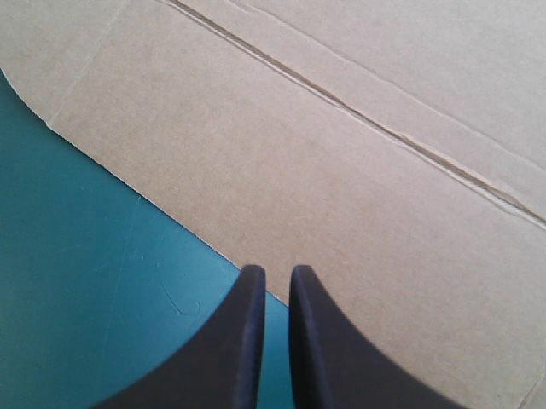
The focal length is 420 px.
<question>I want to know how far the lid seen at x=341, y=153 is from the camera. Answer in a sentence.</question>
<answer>Along the camera's viewing axis, the lid seen at x=341, y=153 is 23.4 centimetres out.</answer>
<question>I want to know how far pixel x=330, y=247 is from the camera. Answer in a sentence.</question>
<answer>Along the camera's viewing axis, pixel x=330, y=247 is 21.6 centimetres out.</answer>
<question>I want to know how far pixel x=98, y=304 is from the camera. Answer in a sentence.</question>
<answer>Along the camera's viewing axis, pixel x=98, y=304 is 20.9 centimetres out.</answer>
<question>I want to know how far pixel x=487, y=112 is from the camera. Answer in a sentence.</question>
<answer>Along the camera's viewing axis, pixel x=487, y=112 is 23.9 centimetres out.</answer>
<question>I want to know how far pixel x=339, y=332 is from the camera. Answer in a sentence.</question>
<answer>Along the camera's viewing axis, pixel x=339, y=332 is 8.4 centimetres out.</answer>
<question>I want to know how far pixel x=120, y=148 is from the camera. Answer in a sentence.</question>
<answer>Along the camera's viewing axis, pixel x=120, y=148 is 23.7 centimetres out.</answer>
